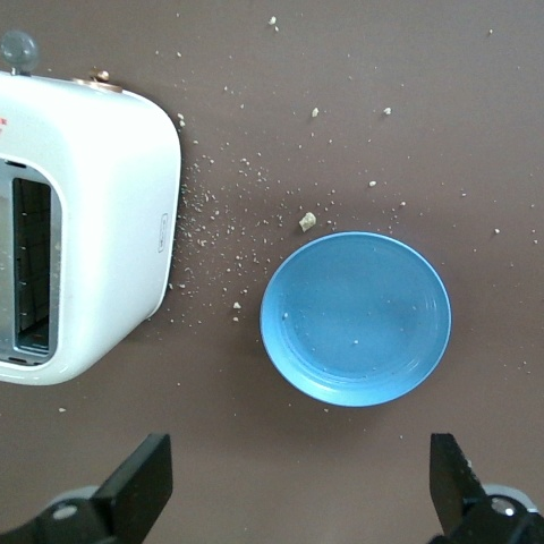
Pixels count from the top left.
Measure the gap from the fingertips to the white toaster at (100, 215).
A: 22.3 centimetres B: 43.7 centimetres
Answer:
A
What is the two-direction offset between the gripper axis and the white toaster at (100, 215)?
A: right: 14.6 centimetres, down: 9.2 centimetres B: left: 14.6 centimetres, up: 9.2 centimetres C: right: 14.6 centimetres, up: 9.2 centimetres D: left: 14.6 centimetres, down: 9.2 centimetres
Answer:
B
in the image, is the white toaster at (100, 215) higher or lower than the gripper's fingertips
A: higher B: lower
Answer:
A
